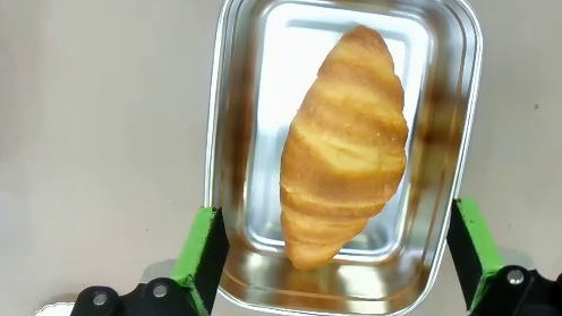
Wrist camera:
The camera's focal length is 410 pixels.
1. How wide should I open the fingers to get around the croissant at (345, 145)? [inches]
I'd put it at 2.6 in.
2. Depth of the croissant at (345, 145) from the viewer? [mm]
It's 204 mm away.
